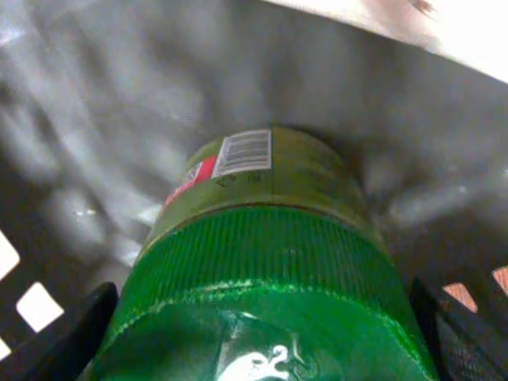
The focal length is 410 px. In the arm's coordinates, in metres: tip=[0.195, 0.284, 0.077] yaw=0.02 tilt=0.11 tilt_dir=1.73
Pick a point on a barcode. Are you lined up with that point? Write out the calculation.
Barcode: at (245, 152)
Where the gripper would land: (268, 197)
Offset right in the image ≈ -0.005 m
Offset up in the image ≈ 0.027 m
Image right, in the arm's axes = (cos(yaw), sin(yaw)) = (cos(0.02), sin(0.02)) = (1.000, 0.020)
Image up, in the arm's axes = (-sin(yaw), cos(yaw)) = (-0.020, 1.000)
Move = offset right * image right + offset up * image up = -0.005 * (1.000, 0.020) + 0.027 * (-0.020, 1.000) = (-0.006, 0.027) m
Goal = tip + move = (0.195, 0.284) + (-0.006, 0.027) = (0.189, 0.311) m
Distance to move = sqrt((-0.006)^2 + 0.027^2) = 0.028 m
Lined up (within 0.02 m)? 0.028 >= 0.02, so no
